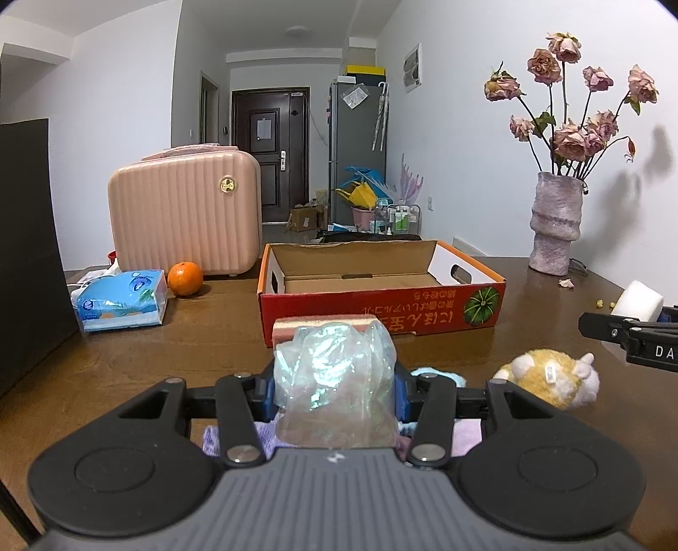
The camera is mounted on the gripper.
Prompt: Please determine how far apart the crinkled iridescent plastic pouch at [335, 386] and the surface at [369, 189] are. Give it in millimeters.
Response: 2679 millimeters

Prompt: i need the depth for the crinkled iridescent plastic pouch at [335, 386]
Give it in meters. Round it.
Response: 0.11 meters

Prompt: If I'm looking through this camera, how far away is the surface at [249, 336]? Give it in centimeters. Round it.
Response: 39 centimeters

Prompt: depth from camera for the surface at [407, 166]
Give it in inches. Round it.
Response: 92 inches

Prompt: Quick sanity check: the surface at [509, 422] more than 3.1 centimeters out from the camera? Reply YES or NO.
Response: YES

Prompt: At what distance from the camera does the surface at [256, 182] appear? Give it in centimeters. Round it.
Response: 54 centimeters

